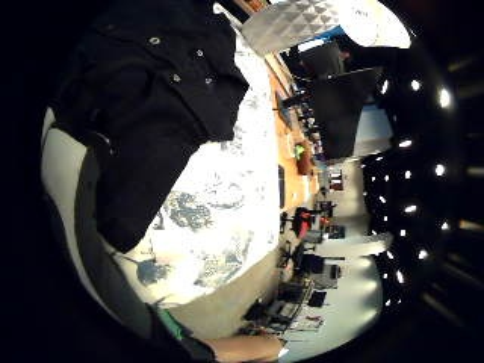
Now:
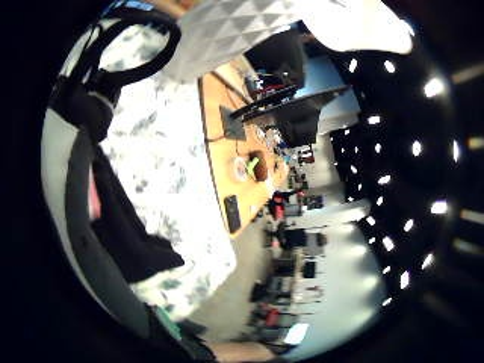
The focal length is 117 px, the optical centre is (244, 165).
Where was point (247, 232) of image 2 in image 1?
hidden
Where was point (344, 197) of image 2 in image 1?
[367, 229]
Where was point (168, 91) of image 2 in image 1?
[247, 49]
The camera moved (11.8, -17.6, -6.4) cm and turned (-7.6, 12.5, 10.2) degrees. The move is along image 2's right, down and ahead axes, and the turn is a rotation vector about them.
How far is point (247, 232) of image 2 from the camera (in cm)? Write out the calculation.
Same point in image 1: hidden, so can't triangulate
Depth by eye ≈ 220.0 cm
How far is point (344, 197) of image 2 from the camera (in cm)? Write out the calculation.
Same point in image 1: (367, 229)
Lens distortion: too large to triangulate
Depth by eye ≈ 520.5 cm
